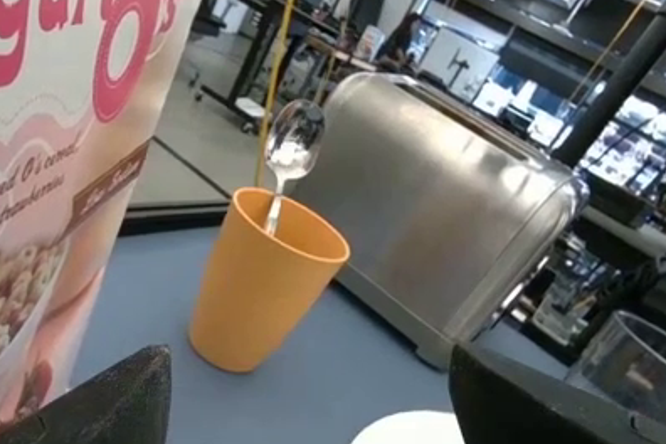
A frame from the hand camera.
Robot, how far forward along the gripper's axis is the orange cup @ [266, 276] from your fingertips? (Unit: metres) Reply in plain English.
Along where the gripper points, the separation between its tips and the orange cup @ [266, 276] is 0.207 m.
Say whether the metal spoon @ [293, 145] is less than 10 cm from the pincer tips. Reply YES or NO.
NO
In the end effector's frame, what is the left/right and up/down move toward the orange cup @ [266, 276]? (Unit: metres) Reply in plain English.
The in-plane displacement from the gripper axis to the orange cup @ [266, 276] amounts to 0.006 m to the left and 0.053 m down.
